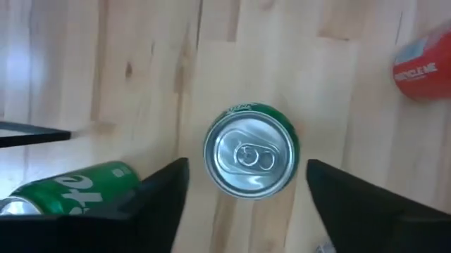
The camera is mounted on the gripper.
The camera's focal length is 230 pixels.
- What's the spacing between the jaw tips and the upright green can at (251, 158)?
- It's 1 in.
